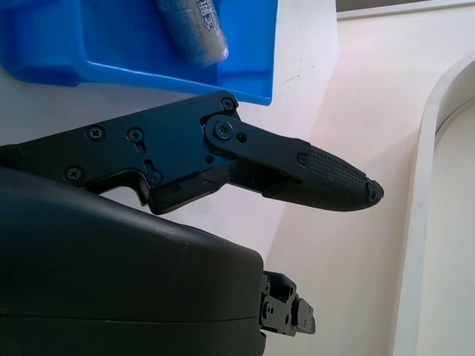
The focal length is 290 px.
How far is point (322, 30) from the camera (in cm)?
71.2
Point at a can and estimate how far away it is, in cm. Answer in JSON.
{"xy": [191, 21], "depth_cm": 24.6}
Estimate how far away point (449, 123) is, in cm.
91.3
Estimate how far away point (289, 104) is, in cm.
58.2
